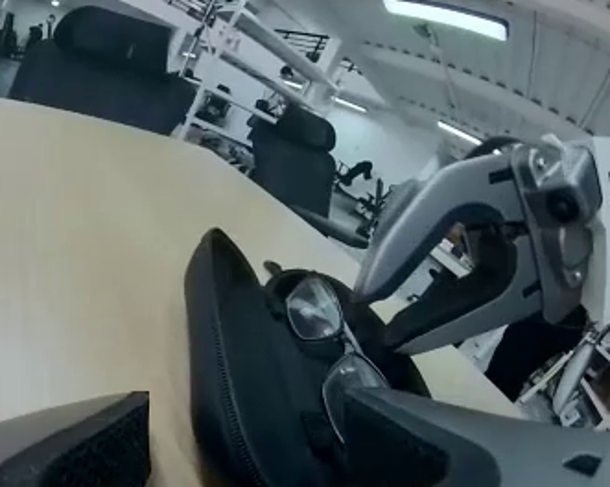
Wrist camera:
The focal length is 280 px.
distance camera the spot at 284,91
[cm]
315.5

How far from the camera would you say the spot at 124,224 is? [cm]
21.3

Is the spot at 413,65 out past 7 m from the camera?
nope

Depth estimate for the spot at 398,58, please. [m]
3.698

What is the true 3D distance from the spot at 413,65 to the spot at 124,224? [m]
4.598

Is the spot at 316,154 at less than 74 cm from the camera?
nope

